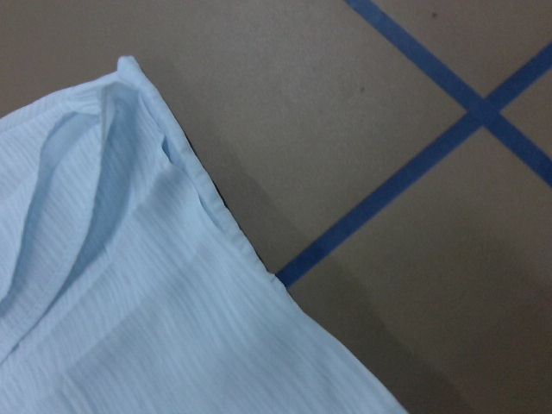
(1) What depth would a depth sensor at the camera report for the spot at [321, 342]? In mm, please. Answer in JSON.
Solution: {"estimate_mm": 189}
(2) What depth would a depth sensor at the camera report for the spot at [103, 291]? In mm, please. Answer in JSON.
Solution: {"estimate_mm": 233}
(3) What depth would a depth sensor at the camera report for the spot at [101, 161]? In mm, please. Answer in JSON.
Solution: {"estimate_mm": 246}
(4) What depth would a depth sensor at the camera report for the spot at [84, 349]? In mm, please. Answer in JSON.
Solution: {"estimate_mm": 228}
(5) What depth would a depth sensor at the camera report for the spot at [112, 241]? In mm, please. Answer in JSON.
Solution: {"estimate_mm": 236}
